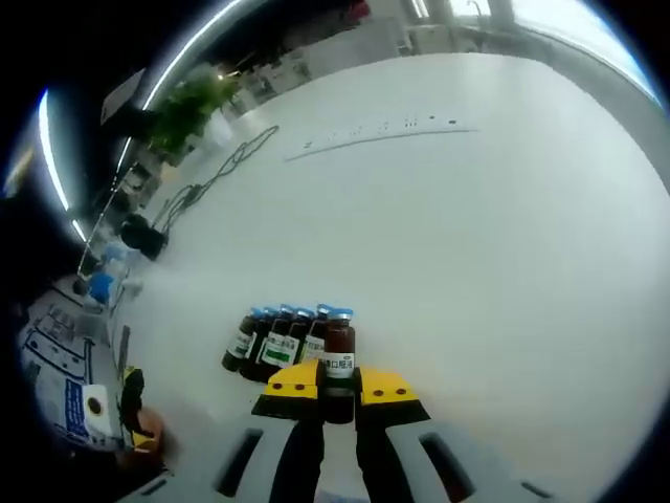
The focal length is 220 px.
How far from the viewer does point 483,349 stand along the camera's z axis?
116 mm

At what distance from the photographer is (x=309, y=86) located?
2.085 ft

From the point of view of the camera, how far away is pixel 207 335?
215 mm

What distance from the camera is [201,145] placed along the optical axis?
0.58m

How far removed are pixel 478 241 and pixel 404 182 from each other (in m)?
0.10

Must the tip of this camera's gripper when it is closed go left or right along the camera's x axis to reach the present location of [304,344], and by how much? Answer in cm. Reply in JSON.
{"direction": "left", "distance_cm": 4.2}

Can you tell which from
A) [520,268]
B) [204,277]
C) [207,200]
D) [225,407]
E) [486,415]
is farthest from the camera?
[207,200]

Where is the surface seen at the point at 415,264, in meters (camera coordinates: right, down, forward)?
(0.053, 0.006, 0.166)

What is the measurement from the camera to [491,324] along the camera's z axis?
0.397ft

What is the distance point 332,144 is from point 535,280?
1.019 feet

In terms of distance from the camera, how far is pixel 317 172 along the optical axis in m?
0.28

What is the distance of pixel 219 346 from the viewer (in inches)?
7.92

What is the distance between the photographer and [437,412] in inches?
4.22

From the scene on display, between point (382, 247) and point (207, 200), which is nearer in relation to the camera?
point (382, 247)

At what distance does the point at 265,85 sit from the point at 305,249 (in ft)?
15.99

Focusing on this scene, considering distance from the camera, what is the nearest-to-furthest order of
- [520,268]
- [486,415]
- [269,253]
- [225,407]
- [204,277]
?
[486,415]
[520,268]
[225,407]
[269,253]
[204,277]

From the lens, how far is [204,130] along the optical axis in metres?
0.54

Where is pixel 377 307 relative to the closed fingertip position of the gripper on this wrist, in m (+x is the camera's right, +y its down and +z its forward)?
(0.012, -0.018, 0.033)

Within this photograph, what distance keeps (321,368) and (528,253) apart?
0.17 metres

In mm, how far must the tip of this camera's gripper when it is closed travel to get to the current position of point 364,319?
34

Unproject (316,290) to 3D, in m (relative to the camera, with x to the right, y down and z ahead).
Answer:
(-0.026, 0.029, 0.189)

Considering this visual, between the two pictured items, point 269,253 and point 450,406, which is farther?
point 269,253

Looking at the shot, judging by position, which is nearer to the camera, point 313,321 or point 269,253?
point 313,321

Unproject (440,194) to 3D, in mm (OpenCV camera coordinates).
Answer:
(88, -59, 189)

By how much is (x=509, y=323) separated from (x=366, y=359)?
104 millimetres

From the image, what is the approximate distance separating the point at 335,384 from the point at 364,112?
40.0 cm

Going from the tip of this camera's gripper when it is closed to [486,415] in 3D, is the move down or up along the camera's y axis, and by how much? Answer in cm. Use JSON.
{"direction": "down", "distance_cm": 4.5}
